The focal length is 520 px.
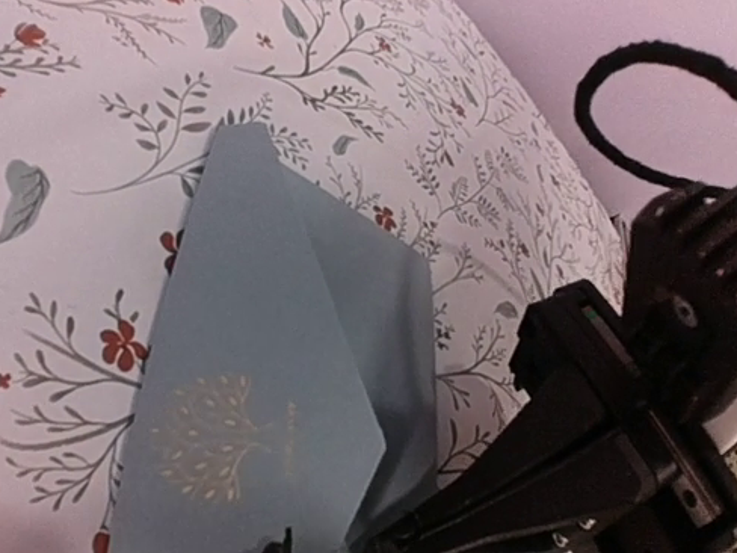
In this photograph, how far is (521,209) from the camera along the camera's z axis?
0.37 metres

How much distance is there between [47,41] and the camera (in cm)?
13.5

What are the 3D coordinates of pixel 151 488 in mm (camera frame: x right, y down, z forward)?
(-49, 49, 104)

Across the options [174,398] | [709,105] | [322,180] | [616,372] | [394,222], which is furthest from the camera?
[709,105]

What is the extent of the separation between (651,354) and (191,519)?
11.2 cm

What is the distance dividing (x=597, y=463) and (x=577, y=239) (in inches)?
14.09

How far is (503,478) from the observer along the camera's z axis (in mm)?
128

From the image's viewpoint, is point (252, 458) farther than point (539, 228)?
No

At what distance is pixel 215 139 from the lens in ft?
0.56

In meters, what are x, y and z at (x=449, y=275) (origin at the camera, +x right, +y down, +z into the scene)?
(0.039, 0.000, 0.244)

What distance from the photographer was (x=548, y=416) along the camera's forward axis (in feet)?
0.44

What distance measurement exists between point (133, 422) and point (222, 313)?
0.04m

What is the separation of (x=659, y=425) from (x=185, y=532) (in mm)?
134

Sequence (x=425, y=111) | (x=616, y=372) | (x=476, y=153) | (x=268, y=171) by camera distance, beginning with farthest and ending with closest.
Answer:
(x=476, y=153) > (x=425, y=111) > (x=268, y=171) > (x=616, y=372)

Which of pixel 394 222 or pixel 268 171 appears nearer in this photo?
pixel 268 171

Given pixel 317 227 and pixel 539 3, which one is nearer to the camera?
pixel 317 227

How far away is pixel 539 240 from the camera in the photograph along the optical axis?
0.36 m

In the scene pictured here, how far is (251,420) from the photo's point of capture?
0.12 meters

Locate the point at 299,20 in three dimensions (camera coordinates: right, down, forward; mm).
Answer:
(-36, -142, 259)

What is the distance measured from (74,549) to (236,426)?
0.05 meters

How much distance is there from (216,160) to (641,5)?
609mm

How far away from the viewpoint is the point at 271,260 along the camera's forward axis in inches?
6.10

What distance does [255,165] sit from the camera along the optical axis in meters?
0.17
